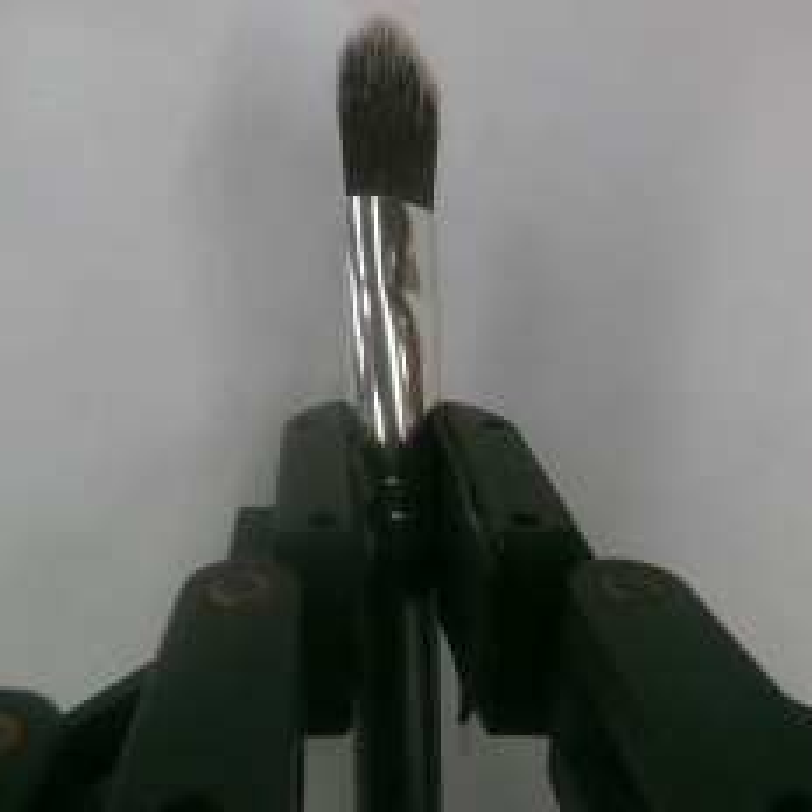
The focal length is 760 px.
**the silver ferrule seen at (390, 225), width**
About 1.1 centimeters.

